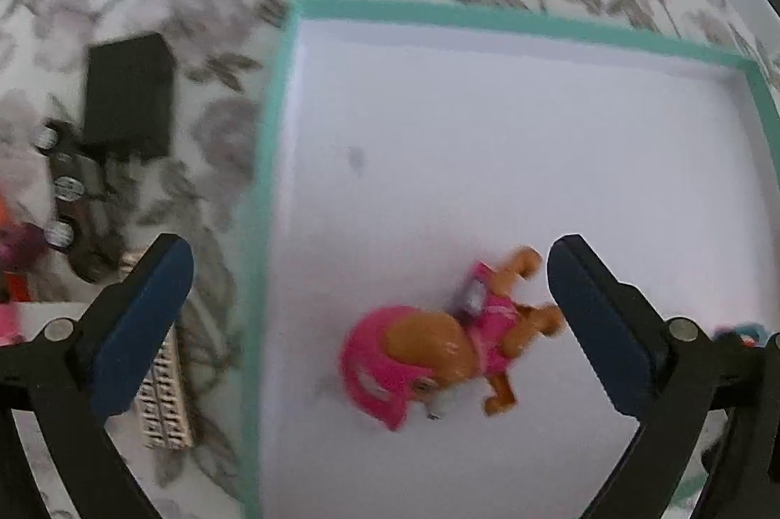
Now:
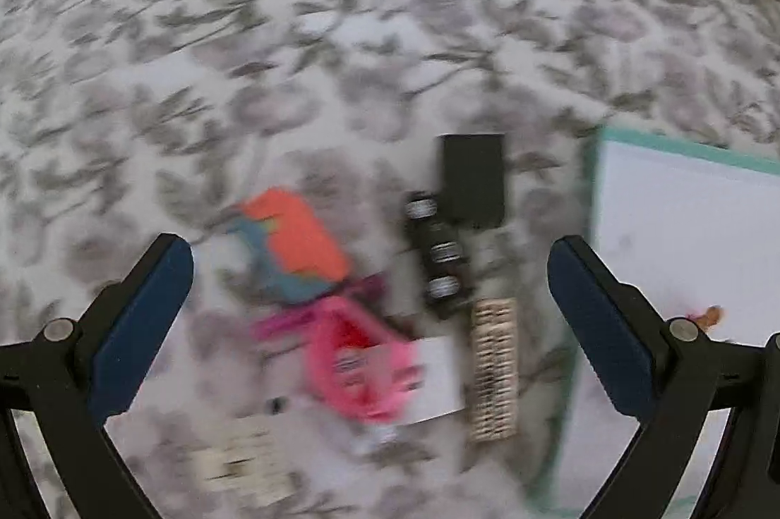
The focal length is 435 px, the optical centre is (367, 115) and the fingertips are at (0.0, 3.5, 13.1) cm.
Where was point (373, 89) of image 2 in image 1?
[61, 18]
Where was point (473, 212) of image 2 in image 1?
[108, 135]
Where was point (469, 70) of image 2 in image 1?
out of view
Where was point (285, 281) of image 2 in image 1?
out of view
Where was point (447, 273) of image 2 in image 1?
[64, 218]
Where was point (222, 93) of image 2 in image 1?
out of view
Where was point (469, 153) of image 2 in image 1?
[116, 63]
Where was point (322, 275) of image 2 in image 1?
out of view
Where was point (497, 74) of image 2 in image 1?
out of view
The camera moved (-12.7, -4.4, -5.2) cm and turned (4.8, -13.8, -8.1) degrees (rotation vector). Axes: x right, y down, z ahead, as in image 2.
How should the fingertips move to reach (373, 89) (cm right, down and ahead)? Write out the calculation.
In image 1: (61, 18)
Lens distortion: too large to triangulate
Estimated depth ≈ 31.1 cm
Right of the camera = (x - centre x) * depth / focal length = (373 - 367) * 31.1 / 435 = 0.4 cm
Down from the camera = (y - centre y) * depth / focal length = (89 - 115) * 31.1 / 435 = -1.9 cm
Offset = (right, down, depth) - fingertips = (0.4, -1.9, 31.1) - (0.0, 3.5, 13.1) = (0.4, -5.4, 18.0) cm
Between the fingers? no
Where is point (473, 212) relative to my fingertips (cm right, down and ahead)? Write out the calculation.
In image 1: (108, 135)
Lens distortion: too large to triangulate
Estimated depth ≈ 23.1 cm
Right of the camera ≈ 5.8 cm
Down from the camera ≈ 5.3 cm
Offset = (right, down, depth) - fingertips = (5.8, 5.3, 23.1) - (0.0, 3.5, 13.1) = (5.8, 1.8, 10.0) cm
Between the fingers? no
